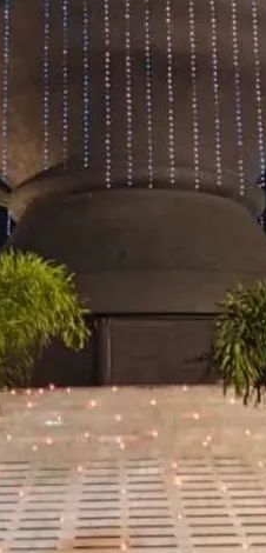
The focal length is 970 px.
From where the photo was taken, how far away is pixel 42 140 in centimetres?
2139

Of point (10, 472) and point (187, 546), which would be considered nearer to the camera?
point (187, 546)

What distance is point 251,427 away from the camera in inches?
559

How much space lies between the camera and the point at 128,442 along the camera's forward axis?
554 inches

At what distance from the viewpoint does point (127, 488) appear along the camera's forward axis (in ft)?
41.2

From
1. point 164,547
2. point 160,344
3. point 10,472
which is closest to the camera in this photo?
point 164,547

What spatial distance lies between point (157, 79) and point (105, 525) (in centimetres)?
1128

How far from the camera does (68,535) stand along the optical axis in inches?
446

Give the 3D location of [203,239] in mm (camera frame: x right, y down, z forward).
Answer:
(1482, -785, 20414)

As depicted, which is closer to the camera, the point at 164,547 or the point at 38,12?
the point at 164,547

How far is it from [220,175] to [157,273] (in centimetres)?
341

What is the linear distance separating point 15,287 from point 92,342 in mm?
11984

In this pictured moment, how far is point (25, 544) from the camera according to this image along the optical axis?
36.8 feet

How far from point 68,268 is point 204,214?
3.29 meters

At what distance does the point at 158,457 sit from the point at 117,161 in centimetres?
879

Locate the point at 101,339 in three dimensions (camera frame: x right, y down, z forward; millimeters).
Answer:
(-613, 1235, 19198)

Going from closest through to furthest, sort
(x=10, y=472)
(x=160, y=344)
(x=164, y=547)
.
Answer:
1. (x=164, y=547)
2. (x=10, y=472)
3. (x=160, y=344)

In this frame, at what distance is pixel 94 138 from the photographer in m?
20.7

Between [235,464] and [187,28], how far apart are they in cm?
983

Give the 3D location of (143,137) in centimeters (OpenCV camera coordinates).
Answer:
(21, -300, 2066)

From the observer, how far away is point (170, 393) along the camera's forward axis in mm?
14965

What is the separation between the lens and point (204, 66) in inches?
798

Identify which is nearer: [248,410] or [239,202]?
[248,410]
